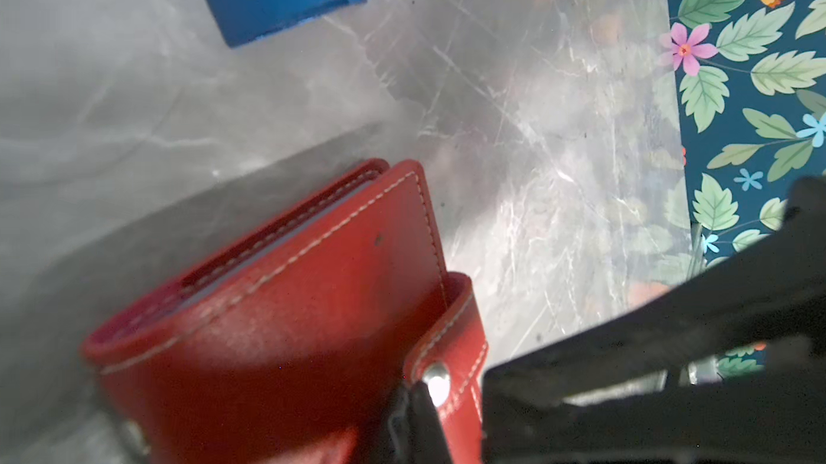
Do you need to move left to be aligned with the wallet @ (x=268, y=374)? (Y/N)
Y
